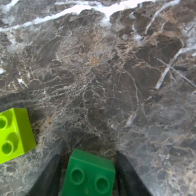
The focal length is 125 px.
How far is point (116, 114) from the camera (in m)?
0.10
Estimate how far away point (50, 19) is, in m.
0.12
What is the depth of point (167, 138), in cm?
10.0
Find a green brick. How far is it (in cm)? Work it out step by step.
Position in the image: (90, 174)
Opposite edges: (65, 171), (114, 185)
Size in the image = √((114 - 65)² + (185 - 171)²) = 51 px
Physical size ≈ 3.2 cm
Distance = focal length · physical size / size in the image = 125 · 3.2 / 51 = 7.8 cm
